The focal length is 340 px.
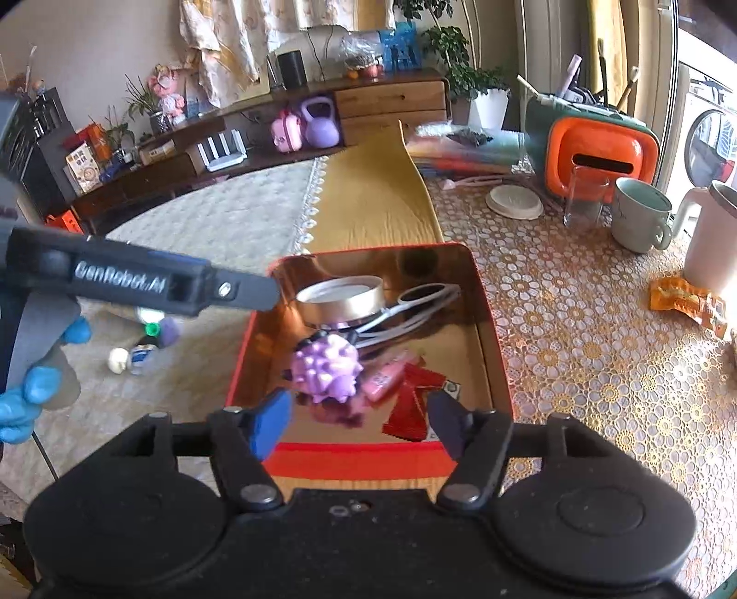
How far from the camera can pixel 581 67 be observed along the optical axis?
0.937m

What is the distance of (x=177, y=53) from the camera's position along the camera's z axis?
132.3cm

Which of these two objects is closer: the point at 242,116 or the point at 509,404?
the point at 509,404

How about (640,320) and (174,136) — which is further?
(174,136)

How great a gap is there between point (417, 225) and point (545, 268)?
168mm

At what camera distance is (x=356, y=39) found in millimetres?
1231

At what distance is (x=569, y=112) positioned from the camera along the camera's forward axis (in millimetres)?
318

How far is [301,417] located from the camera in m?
0.269

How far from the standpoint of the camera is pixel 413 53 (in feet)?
4.567

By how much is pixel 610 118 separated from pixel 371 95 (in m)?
1.301

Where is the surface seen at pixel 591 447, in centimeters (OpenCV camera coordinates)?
(5.9, 3.4, 6.9)

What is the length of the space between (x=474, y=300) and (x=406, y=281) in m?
0.072

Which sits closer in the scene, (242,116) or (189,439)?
(189,439)

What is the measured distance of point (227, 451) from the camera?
0.227 ft

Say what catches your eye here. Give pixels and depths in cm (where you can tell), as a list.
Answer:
- orange wrapper (687,297)
- wooden sideboard (392,104): 135.6 cm
- nail clipper (452,388)
- gold lace cloth (599,350)
- purple kettlebell (320,123): 146.2 cm

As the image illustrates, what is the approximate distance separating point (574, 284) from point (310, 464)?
32.0 cm

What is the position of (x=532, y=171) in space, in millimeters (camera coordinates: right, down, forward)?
(273, -229, 465)

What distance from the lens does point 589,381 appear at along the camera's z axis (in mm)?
245
